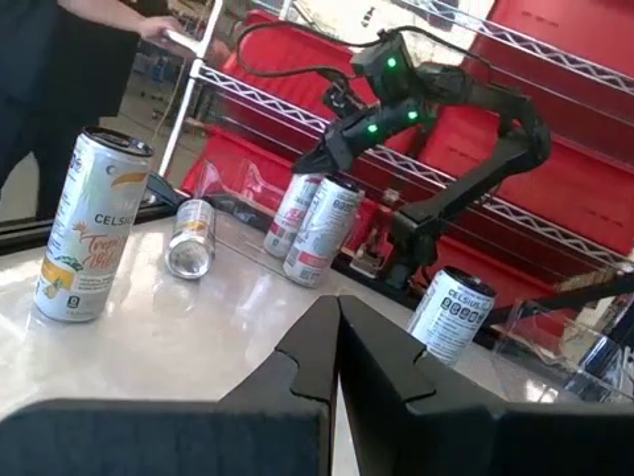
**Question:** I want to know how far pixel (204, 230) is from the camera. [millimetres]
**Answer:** 525 mm

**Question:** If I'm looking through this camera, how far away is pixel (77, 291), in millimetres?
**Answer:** 339 mm

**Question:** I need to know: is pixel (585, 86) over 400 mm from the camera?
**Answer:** Yes

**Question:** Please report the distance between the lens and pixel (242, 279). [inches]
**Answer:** 22.5 in

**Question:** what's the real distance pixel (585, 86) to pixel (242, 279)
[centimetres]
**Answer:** 65.5 cm

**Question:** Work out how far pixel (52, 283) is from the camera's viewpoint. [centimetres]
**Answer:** 33.6 cm

